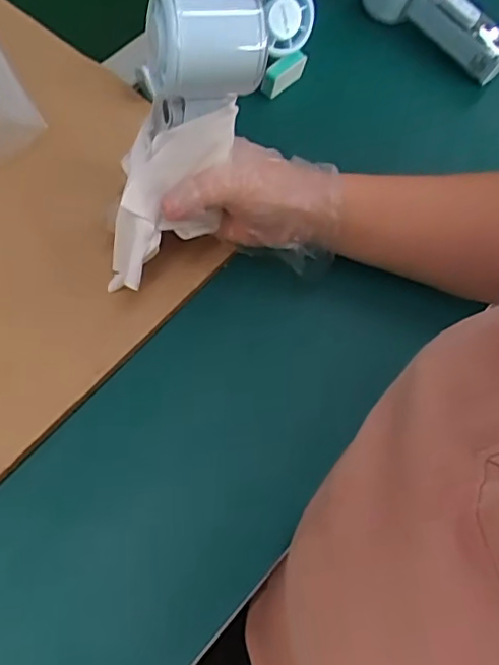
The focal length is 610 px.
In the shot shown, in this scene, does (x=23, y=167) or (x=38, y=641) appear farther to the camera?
(x=23, y=167)

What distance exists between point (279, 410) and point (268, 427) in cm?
1.6

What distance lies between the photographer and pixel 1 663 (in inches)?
14.32

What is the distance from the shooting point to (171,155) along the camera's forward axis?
1.252 feet

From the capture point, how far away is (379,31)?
61.1 cm

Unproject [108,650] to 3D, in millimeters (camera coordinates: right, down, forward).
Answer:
(-89, 200, 378)

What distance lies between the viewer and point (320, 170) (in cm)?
44.2

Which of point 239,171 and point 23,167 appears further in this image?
point 23,167

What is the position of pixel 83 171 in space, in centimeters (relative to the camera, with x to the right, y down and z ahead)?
(-13.6, -13.1, 48.8)

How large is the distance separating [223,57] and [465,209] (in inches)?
8.50

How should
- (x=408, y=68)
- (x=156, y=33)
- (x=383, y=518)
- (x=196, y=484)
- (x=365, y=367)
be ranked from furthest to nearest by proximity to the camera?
(x=408, y=68) → (x=365, y=367) → (x=196, y=484) → (x=156, y=33) → (x=383, y=518)

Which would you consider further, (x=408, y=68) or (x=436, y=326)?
(x=408, y=68)

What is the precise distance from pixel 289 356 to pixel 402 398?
15.5 cm

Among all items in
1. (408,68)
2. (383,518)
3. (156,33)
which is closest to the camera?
(383,518)

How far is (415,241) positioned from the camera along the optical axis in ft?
1.50

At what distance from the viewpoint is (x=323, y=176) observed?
437 millimetres

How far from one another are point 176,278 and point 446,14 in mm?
374

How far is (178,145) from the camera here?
37.9cm

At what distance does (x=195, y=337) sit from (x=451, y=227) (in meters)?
0.20

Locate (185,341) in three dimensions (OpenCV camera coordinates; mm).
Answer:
(-49, 7, 460)

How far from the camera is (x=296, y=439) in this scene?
453 millimetres

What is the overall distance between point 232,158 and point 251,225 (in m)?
0.05

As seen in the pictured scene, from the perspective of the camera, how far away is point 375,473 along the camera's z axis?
302 millimetres
